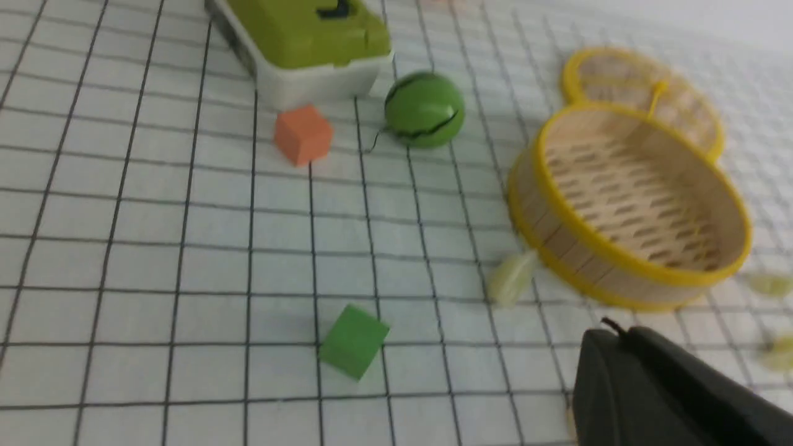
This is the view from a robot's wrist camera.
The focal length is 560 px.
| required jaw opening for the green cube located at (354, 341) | 1.2 in |
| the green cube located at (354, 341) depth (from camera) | 13.5 in |
